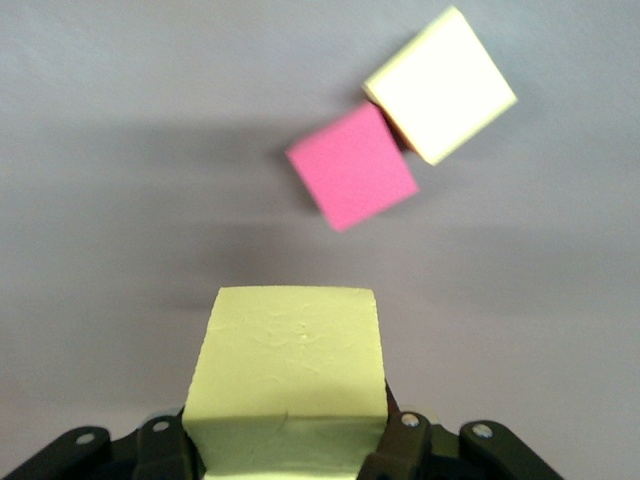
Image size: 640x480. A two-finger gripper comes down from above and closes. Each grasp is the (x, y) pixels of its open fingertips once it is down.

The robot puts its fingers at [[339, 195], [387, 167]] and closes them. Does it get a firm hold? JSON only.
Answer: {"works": false, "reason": "too_narrow"}

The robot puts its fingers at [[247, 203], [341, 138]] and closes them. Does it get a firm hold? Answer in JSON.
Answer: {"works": false, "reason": "finger_hits_object"}

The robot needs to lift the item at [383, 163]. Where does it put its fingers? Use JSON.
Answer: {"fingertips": [[302, 191], [405, 132]]}

